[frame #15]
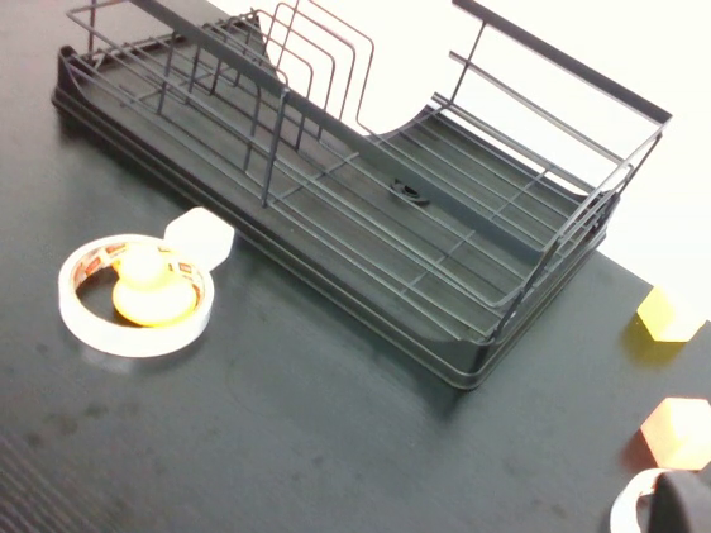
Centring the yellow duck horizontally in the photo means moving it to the right.
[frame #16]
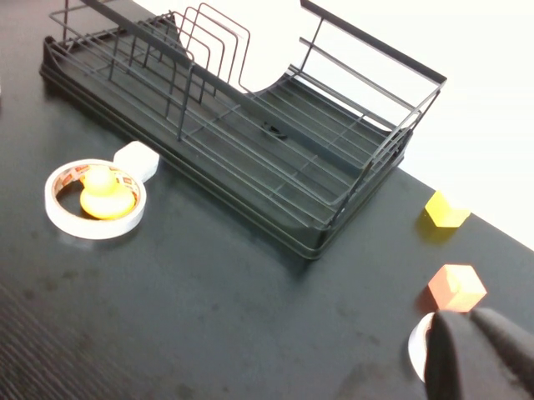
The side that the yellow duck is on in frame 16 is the left.
